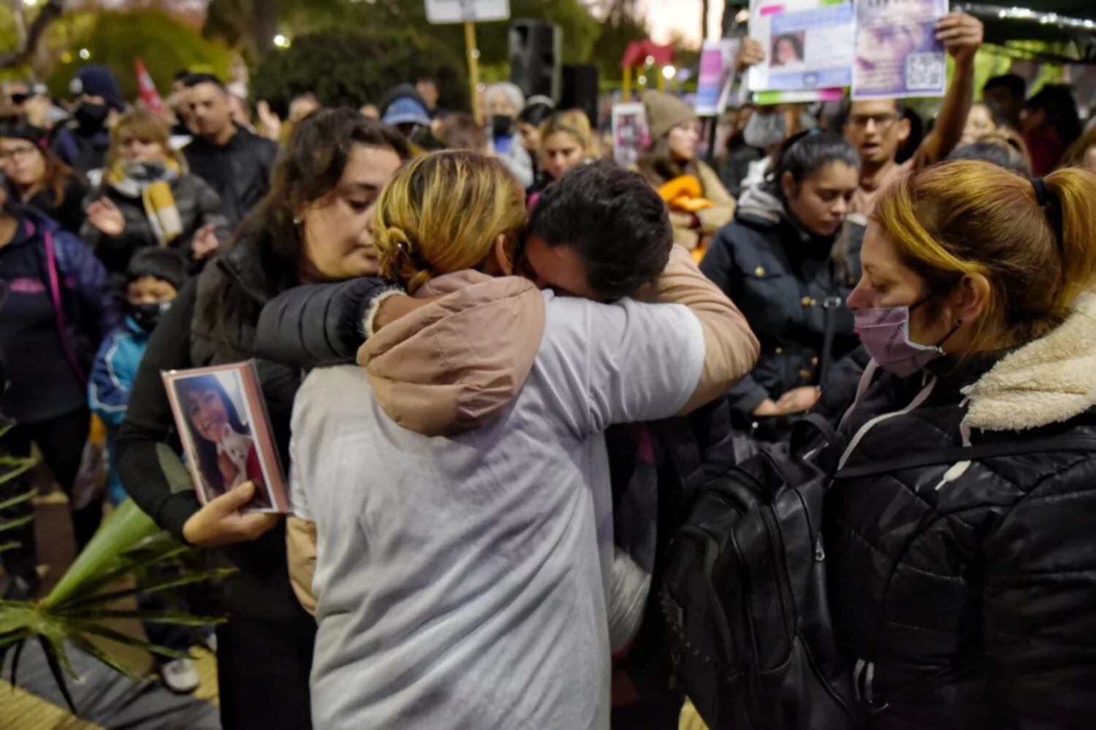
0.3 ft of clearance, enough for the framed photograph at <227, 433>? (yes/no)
No

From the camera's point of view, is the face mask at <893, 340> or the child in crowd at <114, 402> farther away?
The child in crowd

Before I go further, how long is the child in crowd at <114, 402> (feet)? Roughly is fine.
4 ft

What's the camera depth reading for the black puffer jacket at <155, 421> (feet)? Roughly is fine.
7 ft

